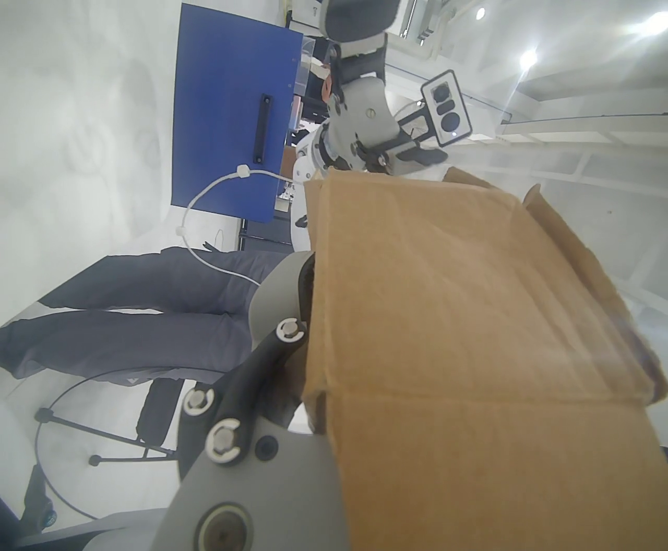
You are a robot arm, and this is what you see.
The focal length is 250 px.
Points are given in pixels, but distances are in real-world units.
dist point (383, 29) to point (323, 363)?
about 239 mm

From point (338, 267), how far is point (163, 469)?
about 2927 mm

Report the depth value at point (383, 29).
about 175 mm

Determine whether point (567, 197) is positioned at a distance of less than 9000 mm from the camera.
yes

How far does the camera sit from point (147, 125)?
about 346 mm

